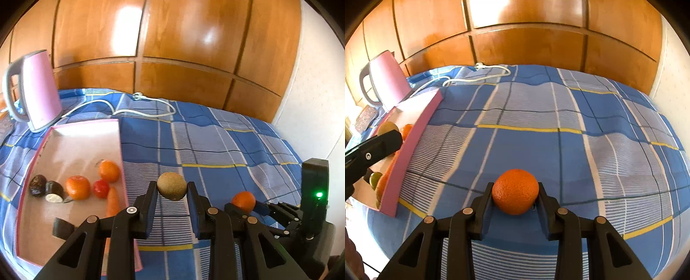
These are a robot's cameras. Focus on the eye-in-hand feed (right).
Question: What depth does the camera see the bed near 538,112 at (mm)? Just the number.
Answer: 216

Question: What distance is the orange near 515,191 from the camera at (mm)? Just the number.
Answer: 92

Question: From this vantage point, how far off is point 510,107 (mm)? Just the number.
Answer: 232

